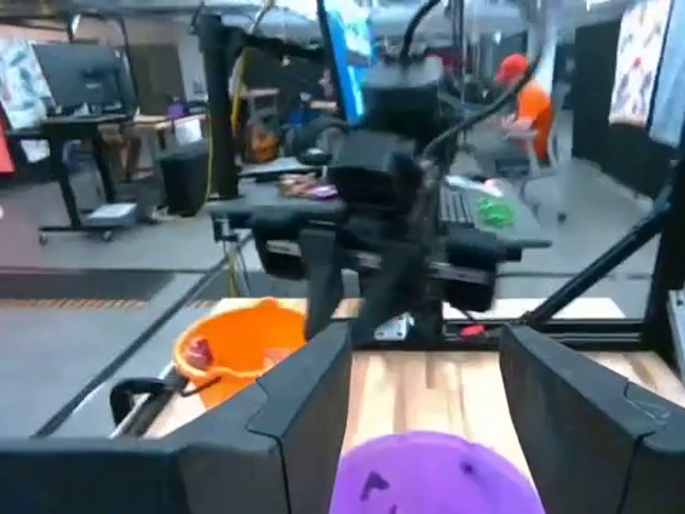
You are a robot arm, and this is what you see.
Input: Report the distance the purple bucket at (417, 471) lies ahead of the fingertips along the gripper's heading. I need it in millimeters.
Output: The forward offset of the purple bucket from the gripper's fingertips along the tool axis is 216 mm.
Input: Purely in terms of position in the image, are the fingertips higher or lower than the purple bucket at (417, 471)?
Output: In the image, the fingertips appear higher than the purple bucket at (417, 471).
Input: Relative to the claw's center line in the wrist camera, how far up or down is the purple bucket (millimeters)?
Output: In the wrist camera image, the vertical offset of the purple bucket from the gripper's pointing line is 251 mm down.
